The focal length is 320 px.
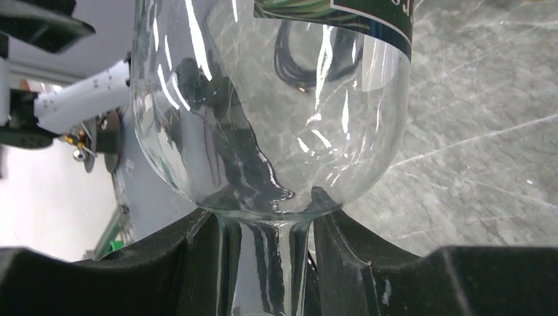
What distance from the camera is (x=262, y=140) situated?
88mm

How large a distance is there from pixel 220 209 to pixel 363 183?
4.7cm

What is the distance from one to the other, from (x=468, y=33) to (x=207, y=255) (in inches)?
13.08

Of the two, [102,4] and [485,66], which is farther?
[102,4]

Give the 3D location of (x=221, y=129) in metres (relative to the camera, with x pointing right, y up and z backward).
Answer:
(-0.016, 0.008, -0.087)

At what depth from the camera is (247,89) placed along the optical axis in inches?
3.31

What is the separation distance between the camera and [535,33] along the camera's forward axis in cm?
26.9

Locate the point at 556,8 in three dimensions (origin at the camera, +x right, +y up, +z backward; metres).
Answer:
(0.236, 0.127, -0.261)

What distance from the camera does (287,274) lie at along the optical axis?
0.373 feet

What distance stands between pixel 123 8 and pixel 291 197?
2.624 feet

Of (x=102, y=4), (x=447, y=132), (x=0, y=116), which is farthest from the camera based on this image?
(x=102, y=4)

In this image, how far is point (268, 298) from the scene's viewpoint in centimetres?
11.3

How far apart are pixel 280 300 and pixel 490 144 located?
0.883 feet

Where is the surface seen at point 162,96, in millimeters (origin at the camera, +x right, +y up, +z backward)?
(-33, 18, -91)

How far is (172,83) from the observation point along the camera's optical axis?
0.09 m

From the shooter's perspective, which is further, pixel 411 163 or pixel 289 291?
pixel 411 163

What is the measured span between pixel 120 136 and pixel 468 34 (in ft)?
3.12

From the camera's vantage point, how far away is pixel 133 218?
86.1cm

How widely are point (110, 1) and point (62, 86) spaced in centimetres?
24.6

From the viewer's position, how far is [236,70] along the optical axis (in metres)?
0.08

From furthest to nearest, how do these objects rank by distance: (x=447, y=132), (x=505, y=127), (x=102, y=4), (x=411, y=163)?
(x=102, y=4) → (x=411, y=163) → (x=447, y=132) → (x=505, y=127)

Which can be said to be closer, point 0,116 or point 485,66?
point 485,66

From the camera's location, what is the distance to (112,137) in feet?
3.17
